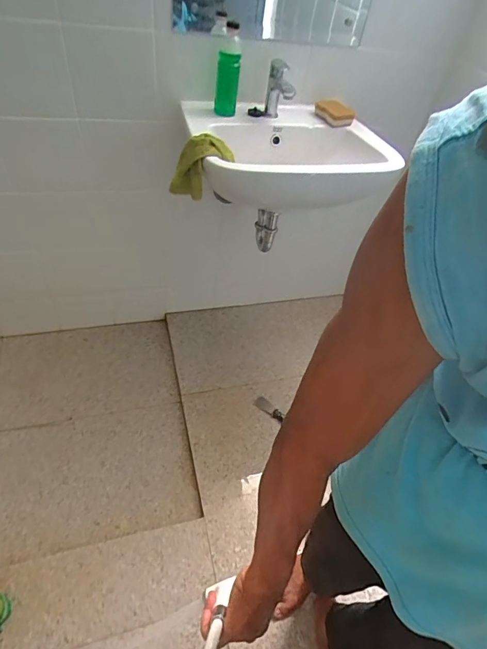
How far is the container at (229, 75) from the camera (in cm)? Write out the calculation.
Edges: (232, 20), (224, 117)
Real size ≈ 24.1 cm
Apparent size = √((232 − 224)² + (117 − 20)²) = 97 px
Focal length ≈ 390 px
Distance from the camera = focal length × real size ÷ apparent size = 390 × 24.1 ÷ 97 = 96.9 cm
